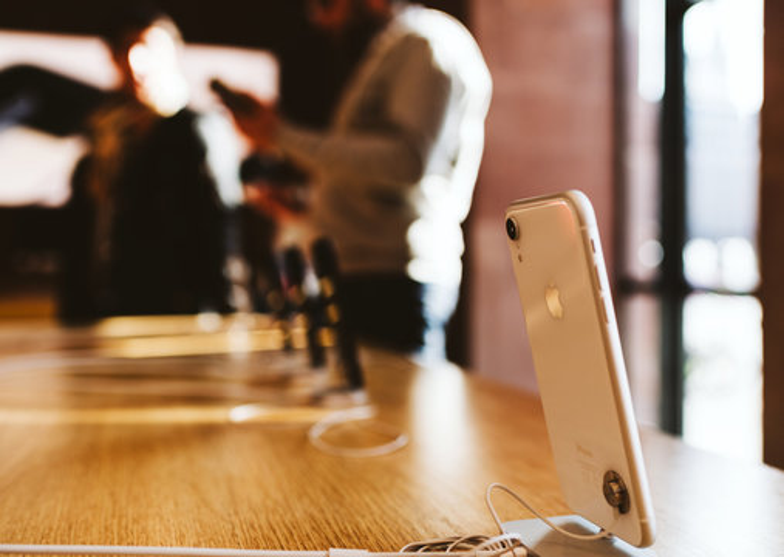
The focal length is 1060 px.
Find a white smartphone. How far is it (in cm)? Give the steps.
Position in the image: (580, 361)
Edge pixels: (543, 197), (620, 537)
Span in pixels = sqrt((620 - 543)**2 + (537 - 197)**2) = 349 px
True span ~ 14.7 cm
Depth = focal length * true span / span in pixels = 1060 * 14.7 / 349 = 44.6 cm
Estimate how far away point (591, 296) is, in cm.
43.2
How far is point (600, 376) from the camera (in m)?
0.436
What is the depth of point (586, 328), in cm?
43.8
